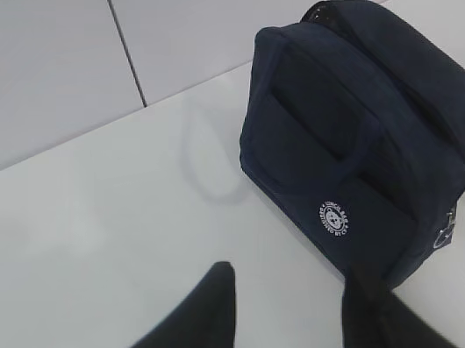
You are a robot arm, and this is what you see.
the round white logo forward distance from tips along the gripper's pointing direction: 254mm
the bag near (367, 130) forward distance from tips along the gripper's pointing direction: 219mm
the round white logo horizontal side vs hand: Right
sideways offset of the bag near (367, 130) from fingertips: Right by 61mm
